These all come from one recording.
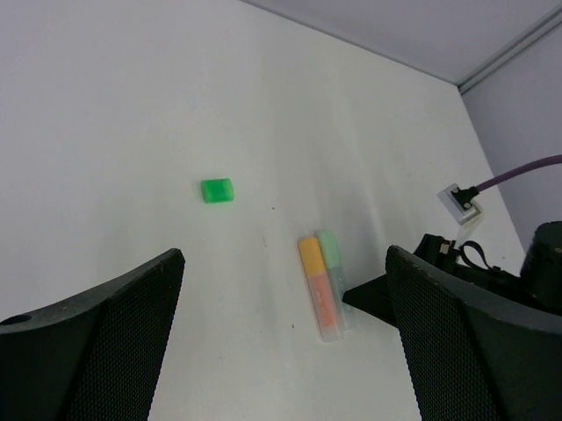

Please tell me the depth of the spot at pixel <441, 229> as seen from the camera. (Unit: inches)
Roughly 22.5 inches.
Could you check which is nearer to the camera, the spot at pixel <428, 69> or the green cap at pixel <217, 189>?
The green cap at pixel <217, 189>.
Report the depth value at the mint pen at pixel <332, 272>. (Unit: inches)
Roughly 15.9 inches.
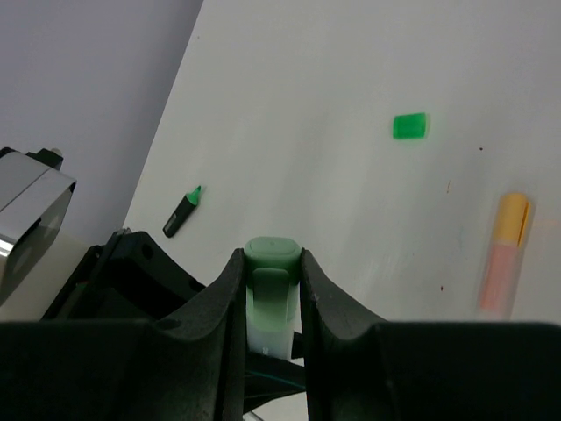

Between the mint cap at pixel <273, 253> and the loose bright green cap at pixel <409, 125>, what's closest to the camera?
The mint cap.
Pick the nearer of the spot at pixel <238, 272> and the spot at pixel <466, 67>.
The spot at pixel <238, 272>.
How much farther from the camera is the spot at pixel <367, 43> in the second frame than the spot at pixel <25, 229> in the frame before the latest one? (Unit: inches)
5.6 inches.
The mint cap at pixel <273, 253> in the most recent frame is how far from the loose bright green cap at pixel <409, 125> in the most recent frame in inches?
Roughly 11.1 inches.
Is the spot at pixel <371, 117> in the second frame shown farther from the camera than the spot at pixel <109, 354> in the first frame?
Yes.
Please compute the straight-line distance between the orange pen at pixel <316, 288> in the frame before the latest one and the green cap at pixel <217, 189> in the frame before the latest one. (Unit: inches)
Roughly 6.1 inches.
